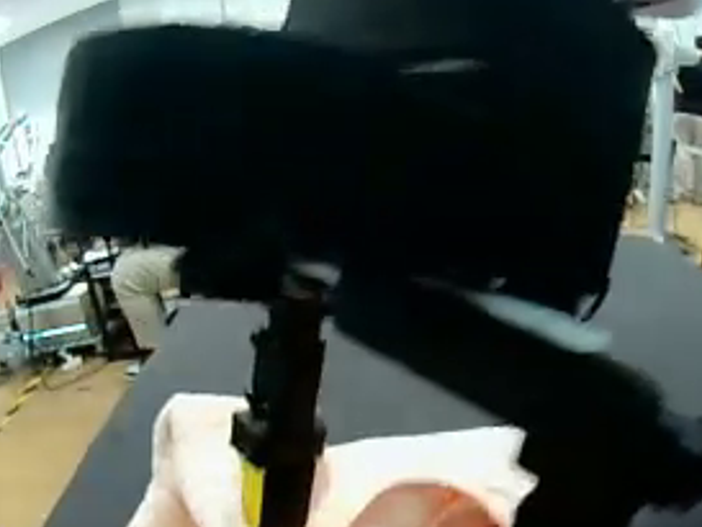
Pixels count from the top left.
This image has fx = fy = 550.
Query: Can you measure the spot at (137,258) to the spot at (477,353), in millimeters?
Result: 1894 mm
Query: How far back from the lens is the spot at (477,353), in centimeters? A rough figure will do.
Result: 9 cm.
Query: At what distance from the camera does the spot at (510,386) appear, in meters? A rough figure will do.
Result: That's 0.08 m.
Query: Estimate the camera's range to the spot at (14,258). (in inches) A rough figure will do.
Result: 90 in or so.
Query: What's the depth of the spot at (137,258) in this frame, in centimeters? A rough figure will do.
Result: Roughly 182 cm.
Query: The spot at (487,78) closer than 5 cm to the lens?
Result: No
